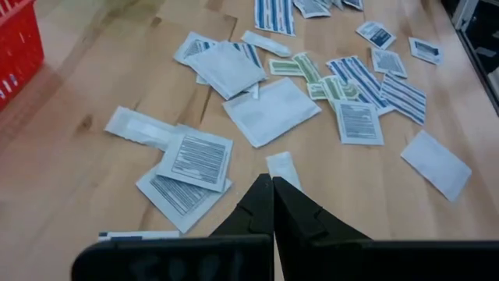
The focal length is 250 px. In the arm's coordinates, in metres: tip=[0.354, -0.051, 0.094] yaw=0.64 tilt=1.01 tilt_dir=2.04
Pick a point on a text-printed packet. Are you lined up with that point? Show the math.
Text-printed packet: at (184, 201)
Where the gripper would land if lowered vertically: (235, 240)
Error right in the image ≈ -0.038 m
Error up in the image ≈ 0.024 m
Image right, in the arm's axes = (cos(yaw), sin(yaw)) = (cos(0.64), sin(0.64)) = (0.802, 0.597)
Image up, in the arm's axes = (-sin(yaw), cos(yaw)) = (-0.597, 0.802)
Move = error right · image right + error up · image up = -0.038 · (0.802, 0.597) + 0.024 · (-0.597, 0.802) = (-0.045, -0.003) m
Goal = tip + move = (0.354, -0.051) + (-0.045, -0.003) = (0.309, -0.054) m
Length of the move = √((-0.045)² + (-0.003)²) = 0.045 m
Lined up (within 0.02 m)? 0.045 ≥ 0.02, so no
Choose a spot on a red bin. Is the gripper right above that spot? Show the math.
Red bin: at (21, 50)
Where the gripper would land if lowered vertically: (235, 240)
Error right in the image ≈ -0.172 m
Error up in the image ≈ 0.114 m
Image right, in the arm's axes = (cos(yaw), sin(yaw)) = (cos(0.64), sin(0.64)) = (0.802, 0.597)
Image up, in the arm's axes = (-sin(yaw), cos(yaw)) = (-0.597, 0.802)
Move = error right · image right + error up · image up = -0.172 · (0.802, 0.597) + 0.114 · (-0.597, 0.802) = (-0.206, -0.011) m
Goal = tip + move = (0.354, -0.051) + (-0.206, -0.011) = (0.148, -0.062) m
Length of the move = √((-0.206)² + (-0.011)²) = 0.206 m
Lined up (within 0.02 m)? 0.206 ≥ 0.02, so no
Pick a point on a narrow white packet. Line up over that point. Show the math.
Narrow white packet: at (252, 38)
Where the gripper would land if lowered vertically: (235, 240)
Error right in the image ≈ 0.007 m
Error up in the image ≈ 0.224 m
Image right, in the arm's axes = (cos(yaw), sin(yaw)) = (cos(0.64), sin(0.64)) = (0.802, 0.597)
Image up, in the arm's axes = (-sin(yaw), cos(yaw)) = (-0.597, 0.802)
Move = error right · image right + error up · image up = 0.007 · (0.802, 0.597) + 0.224 · (-0.597, 0.802) = (-0.128, 0.184) m
Goal = tip + move = (0.354, -0.051) + (-0.128, 0.184) = (0.226, 0.133) m
Length of the move = √((-0.128)² + 0.184²) = 0.224 m
Lined up before the move (within 0.02 m)? 0.224 ≥ 0.02, so no
